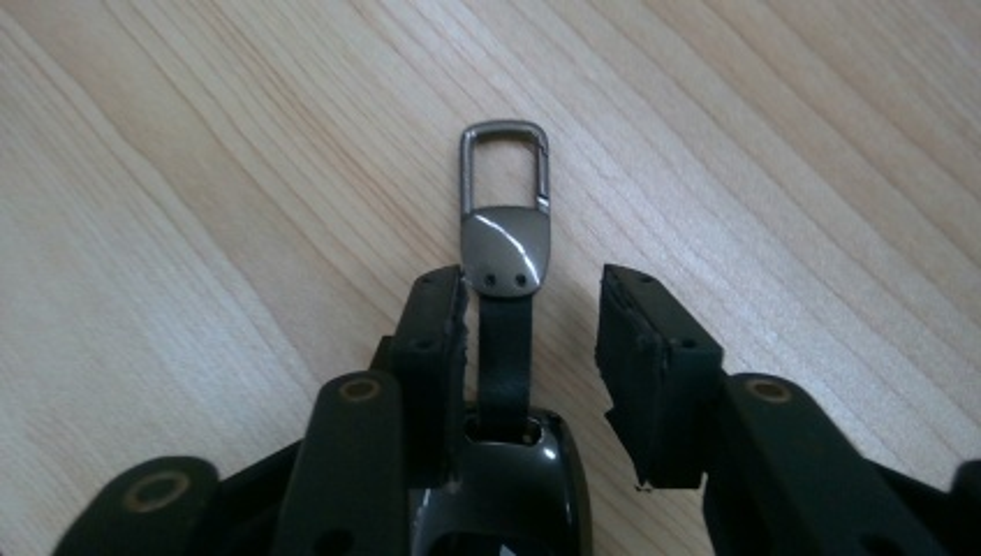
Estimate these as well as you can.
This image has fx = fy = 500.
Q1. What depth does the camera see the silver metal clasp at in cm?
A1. 11.4 centimetres.

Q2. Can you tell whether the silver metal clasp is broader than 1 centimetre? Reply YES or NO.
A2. YES.

